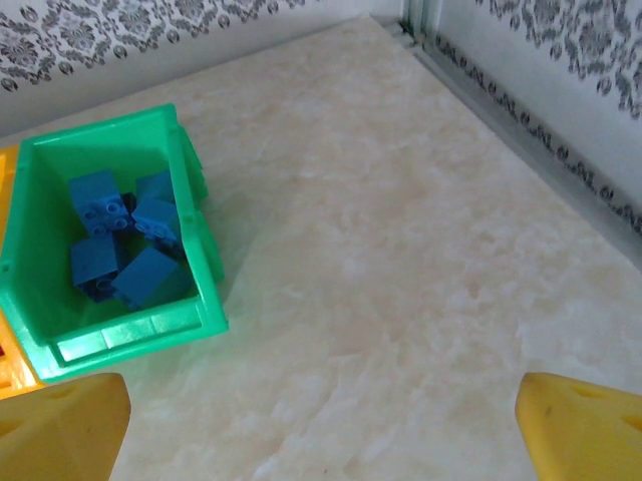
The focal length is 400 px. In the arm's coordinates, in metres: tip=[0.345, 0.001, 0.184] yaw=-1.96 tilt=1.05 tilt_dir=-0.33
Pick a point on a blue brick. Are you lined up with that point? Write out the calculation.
Blue brick: at (154, 280)
Where the gripper would land, going straight down: (353, 462)
Offset right in the picture ≈ -0.132 m
Offset up in the picture ≈ 0.113 m
Picture right, in the arm's axes = (cos(yaw), sin(yaw)) = (cos(-1.96), sin(-1.96)) = (-0.379, -0.925)
Picture up, in the arm's axes = (-sin(yaw), cos(yaw)) = (0.925, -0.379)
Move = offset right * picture right + offset up * picture up = -0.132 * (-0.379, -0.925) + 0.113 * (0.925, -0.379) = (0.155, 0.079) m
New position = tip + move = (0.345, 0.001) + (0.155, 0.079) = (0.500, 0.080) m
Length of the move = sqrt(0.155^2 + 0.079^2) = 0.174 m
Lined up (within 0.02 m)? 0.174 >= 0.02, so no
